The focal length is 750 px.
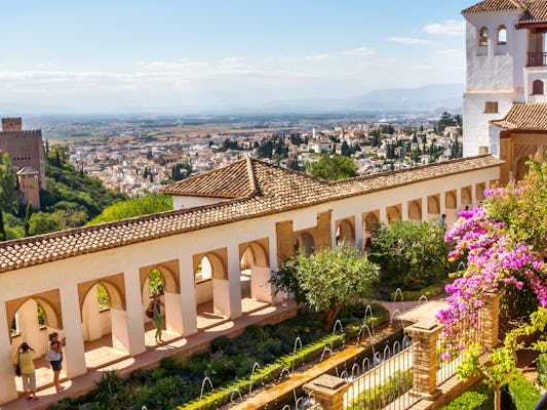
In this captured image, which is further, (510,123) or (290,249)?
(510,123)

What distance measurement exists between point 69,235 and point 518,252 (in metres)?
8.54

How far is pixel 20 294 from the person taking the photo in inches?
532

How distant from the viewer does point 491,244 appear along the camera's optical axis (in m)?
11.6

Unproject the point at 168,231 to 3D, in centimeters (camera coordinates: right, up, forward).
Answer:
(-215, -54, 1551)

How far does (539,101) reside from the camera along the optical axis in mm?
32789

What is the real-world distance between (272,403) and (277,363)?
1826 millimetres

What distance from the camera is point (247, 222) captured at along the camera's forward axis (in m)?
17.5

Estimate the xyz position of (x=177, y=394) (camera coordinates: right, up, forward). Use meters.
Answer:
(-1.67, -3.29, 13.06)

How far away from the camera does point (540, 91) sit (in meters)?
33.0

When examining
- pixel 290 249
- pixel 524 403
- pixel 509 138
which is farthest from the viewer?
pixel 509 138

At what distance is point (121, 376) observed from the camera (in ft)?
46.2

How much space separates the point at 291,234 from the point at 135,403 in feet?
23.6

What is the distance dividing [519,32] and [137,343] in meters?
24.8

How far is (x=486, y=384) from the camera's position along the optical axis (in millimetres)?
10532

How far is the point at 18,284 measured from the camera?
1345 cm

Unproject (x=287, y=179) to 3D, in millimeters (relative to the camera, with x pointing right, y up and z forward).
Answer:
(389, 668, 19851)

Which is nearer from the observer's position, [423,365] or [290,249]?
[423,365]

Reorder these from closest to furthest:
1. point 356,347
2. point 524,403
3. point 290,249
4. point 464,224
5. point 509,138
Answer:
point 524,403, point 464,224, point 356,347, point 290,249, point 509,138

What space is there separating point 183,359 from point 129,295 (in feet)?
5.47

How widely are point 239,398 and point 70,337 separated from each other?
3562 mm

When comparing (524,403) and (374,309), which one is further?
(374,309)

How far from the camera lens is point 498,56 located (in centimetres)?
3347
